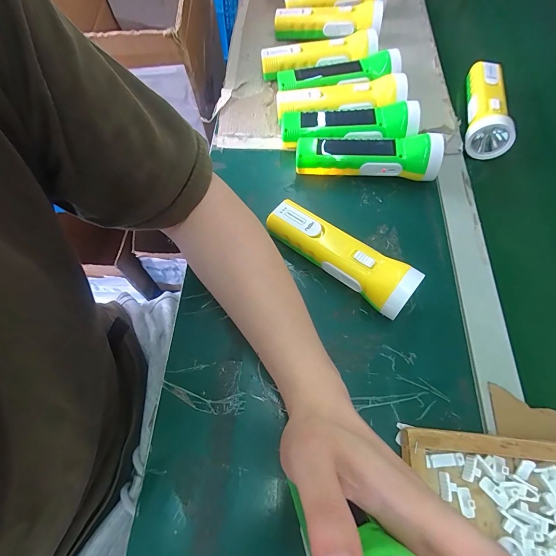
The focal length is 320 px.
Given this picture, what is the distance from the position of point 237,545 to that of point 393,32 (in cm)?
72.1

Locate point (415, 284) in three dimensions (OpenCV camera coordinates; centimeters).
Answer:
(12.7, 0.6, 29.5)

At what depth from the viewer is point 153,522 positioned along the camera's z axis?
25.5 centimetres

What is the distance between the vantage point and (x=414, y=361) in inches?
12.15

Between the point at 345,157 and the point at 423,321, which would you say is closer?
the point at 423,321

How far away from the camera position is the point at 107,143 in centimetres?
22.4

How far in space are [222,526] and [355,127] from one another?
0.428m

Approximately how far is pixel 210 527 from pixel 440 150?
1.449 ft

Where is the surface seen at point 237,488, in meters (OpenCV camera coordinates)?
(-0.034, 0.176, 0.267)

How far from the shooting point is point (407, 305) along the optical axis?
1.094ft

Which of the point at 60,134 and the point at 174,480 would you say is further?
the point at 174,480

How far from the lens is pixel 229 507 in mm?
262

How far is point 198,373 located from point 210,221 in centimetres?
14.4

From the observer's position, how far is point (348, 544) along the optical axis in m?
0.122

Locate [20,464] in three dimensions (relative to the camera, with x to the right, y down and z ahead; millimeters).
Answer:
(-195, 141, 241)

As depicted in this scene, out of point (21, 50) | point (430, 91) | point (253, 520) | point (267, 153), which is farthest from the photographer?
point (430, 91)

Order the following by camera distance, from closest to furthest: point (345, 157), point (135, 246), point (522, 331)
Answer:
point (345, 157) < point (522, 331) < point (135, 246)

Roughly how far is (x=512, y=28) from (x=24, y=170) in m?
1.059

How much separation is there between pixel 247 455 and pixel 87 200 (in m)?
0.248

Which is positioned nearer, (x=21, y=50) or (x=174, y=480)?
(x=21, y=50)

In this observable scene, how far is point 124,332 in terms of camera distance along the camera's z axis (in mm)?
409

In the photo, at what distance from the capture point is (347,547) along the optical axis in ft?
0.398

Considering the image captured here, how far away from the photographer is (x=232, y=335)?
0.322 m
